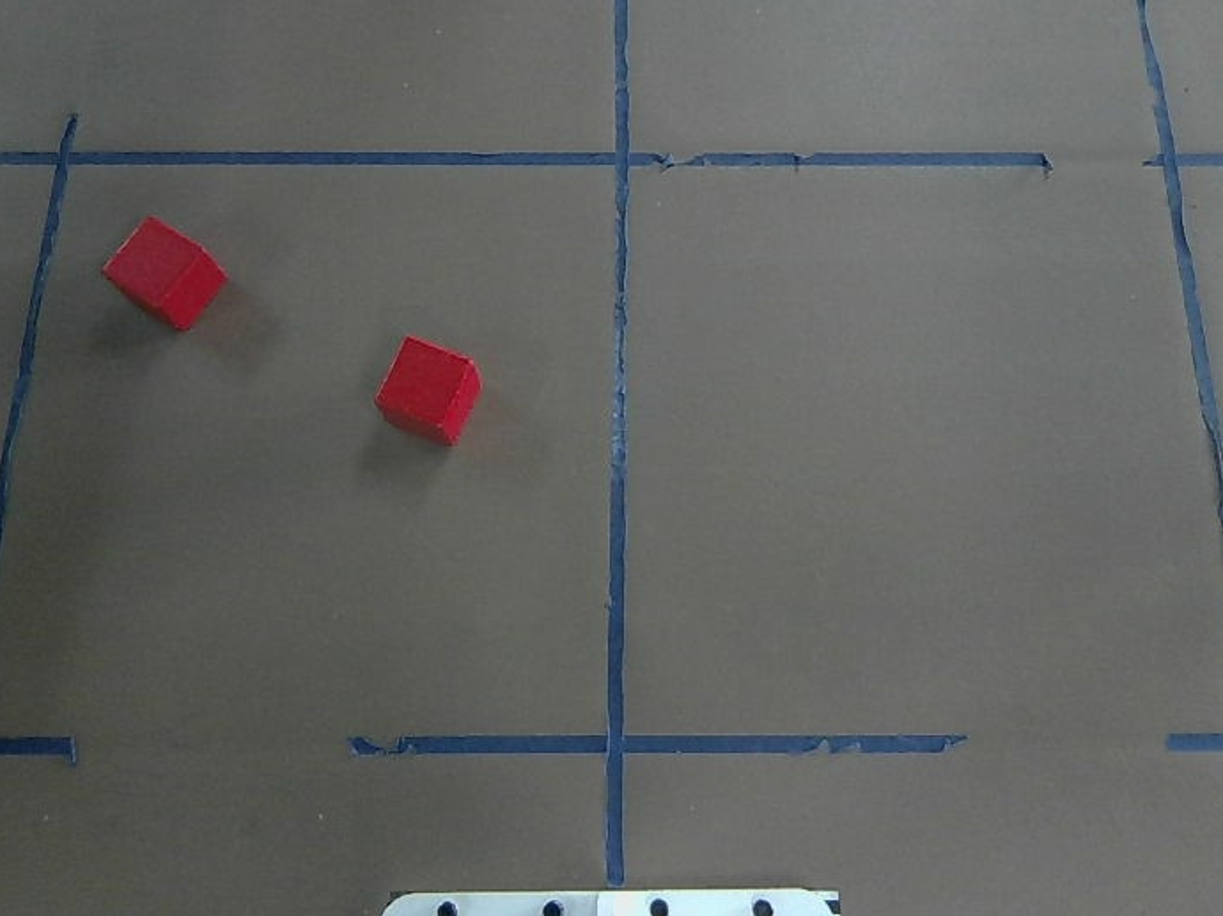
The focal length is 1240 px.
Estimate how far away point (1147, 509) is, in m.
0.813
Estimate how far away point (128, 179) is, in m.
0.889
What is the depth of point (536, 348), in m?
0.850
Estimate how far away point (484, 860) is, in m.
0.734
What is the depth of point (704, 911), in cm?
71.1
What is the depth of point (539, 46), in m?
0.931
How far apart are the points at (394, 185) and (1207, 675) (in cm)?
63.1
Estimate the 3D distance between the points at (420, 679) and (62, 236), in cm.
40.4
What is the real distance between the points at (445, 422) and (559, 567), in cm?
11.9
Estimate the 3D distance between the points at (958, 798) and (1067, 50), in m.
0.542
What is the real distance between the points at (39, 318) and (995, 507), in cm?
65.9
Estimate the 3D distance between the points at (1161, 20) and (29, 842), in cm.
94.9
